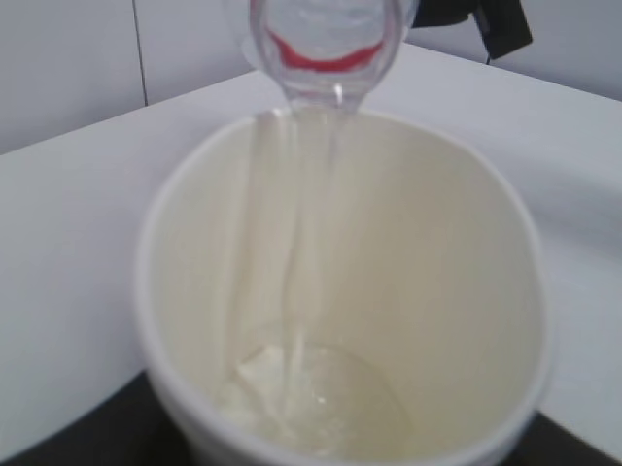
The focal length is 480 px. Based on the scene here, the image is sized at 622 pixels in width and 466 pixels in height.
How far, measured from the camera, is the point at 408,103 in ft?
1.616

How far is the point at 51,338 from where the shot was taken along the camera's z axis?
209 millimetres

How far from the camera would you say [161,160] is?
0.345m

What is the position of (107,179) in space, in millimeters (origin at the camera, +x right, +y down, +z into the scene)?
(-135, -25, 318)

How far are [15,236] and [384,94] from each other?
14.56 inches

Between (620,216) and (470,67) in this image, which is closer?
(620,216)

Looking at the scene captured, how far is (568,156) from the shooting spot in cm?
41.9

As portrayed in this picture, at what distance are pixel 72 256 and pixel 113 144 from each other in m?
0.131

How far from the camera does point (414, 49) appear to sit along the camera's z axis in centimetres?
67.2

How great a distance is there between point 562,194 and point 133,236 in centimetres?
30.4

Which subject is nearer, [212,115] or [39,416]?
[39,416]

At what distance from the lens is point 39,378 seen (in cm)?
19.3

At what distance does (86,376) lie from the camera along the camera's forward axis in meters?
0.196

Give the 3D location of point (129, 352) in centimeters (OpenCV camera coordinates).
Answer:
(-7.8, 5.8, 20.7)

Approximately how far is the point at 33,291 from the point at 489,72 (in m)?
0.572

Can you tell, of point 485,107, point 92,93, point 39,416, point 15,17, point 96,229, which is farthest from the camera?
point 485,107

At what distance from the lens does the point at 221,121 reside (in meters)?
0.409

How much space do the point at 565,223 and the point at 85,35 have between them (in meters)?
0.369

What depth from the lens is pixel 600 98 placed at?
1.847 ft

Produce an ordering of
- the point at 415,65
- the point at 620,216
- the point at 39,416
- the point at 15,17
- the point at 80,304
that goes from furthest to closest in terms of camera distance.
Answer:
the point at 415,65, the point at 620,216, the point at 15,17, the point at 80,304, the point at 39,416

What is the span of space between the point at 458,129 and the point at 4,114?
367 mm

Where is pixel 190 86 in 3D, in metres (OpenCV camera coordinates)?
(-0.117, -0.127, 0.468)

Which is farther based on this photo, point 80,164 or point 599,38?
point 599,38
